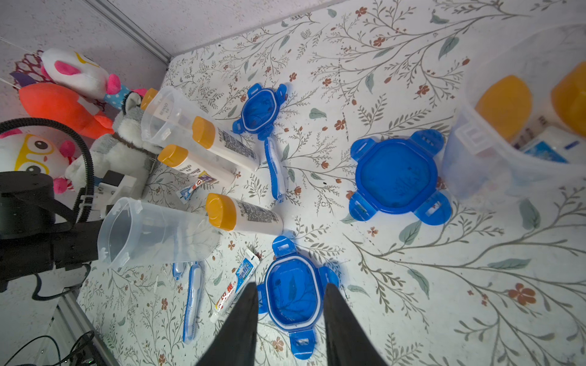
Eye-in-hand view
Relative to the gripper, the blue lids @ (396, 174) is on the right.
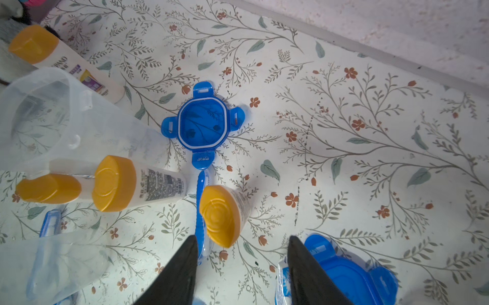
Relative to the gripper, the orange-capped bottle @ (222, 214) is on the left.
